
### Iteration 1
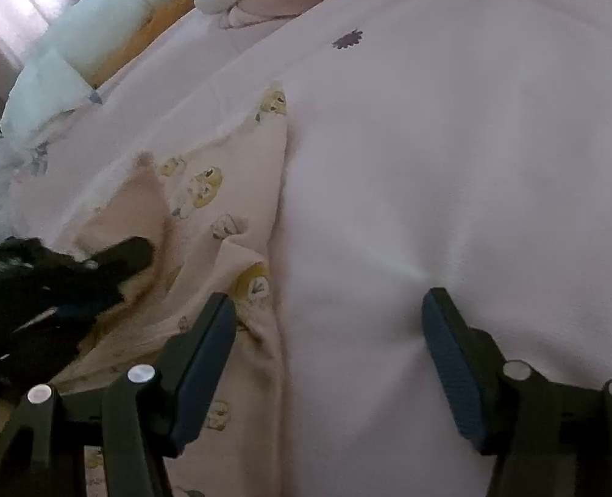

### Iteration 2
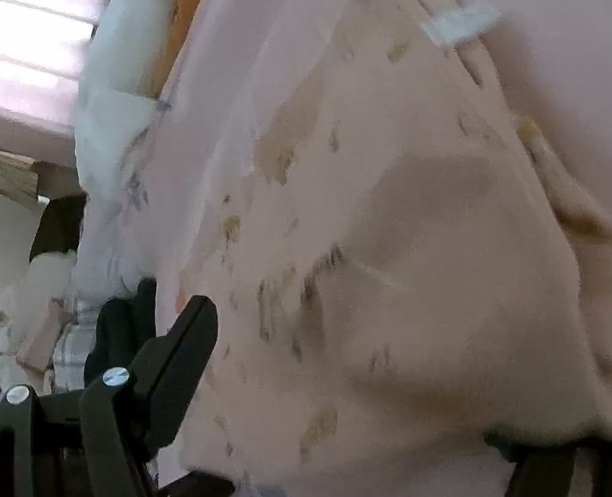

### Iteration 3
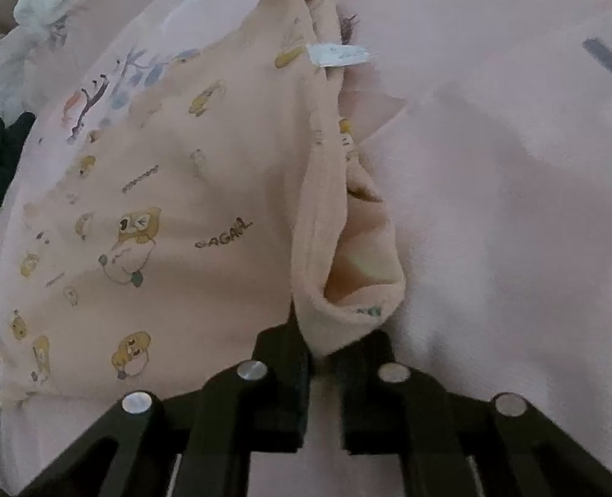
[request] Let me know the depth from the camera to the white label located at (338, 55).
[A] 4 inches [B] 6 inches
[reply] [B] 6 inches
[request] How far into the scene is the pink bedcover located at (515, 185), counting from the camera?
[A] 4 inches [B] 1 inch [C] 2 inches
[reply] [A] 4 inches
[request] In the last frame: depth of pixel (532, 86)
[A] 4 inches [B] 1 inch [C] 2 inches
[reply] [A] 4 inches
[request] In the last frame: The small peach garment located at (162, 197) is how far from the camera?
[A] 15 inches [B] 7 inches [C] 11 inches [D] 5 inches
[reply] [B] 7 inches
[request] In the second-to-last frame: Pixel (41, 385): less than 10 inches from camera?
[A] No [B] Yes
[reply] [A] No
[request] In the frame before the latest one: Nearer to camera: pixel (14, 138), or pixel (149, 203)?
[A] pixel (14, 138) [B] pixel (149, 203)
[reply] [B] pixel (149, 203)
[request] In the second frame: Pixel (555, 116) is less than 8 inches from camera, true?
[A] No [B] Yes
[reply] [B] Yes
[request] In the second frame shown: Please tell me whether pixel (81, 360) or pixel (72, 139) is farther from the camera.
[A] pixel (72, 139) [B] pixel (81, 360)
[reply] [A] pixel (72, 139)
